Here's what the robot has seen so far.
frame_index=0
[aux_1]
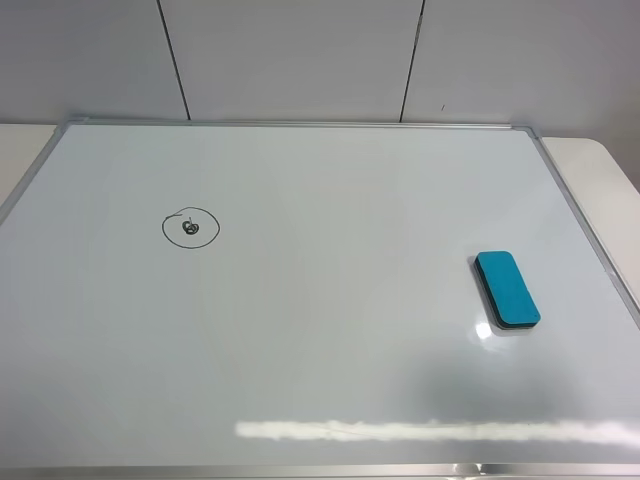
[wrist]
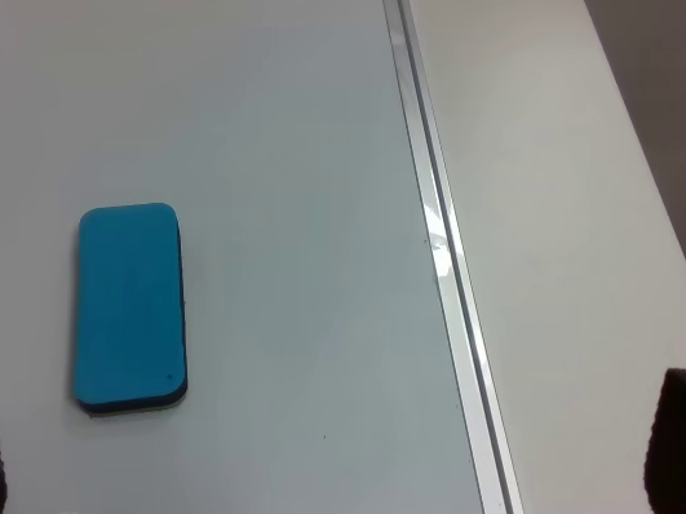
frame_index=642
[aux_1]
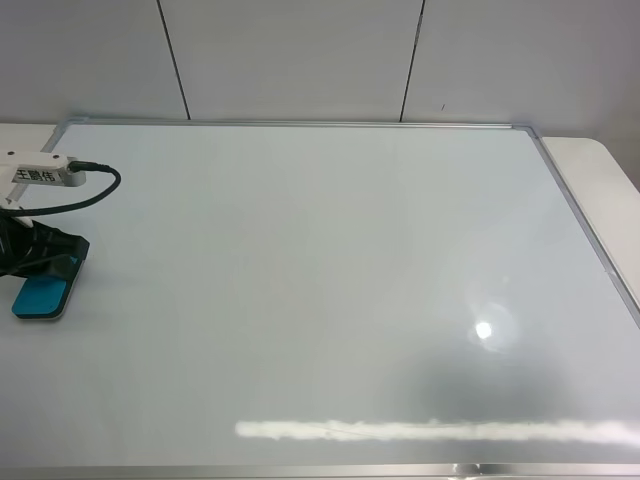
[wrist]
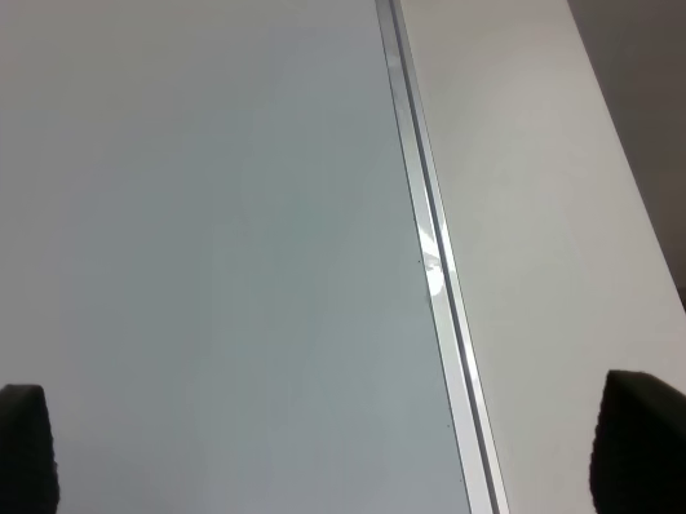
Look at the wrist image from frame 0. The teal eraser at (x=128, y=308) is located 277 mm from the end effector's fingertips.
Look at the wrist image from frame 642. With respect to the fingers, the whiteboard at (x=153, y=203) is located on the left.
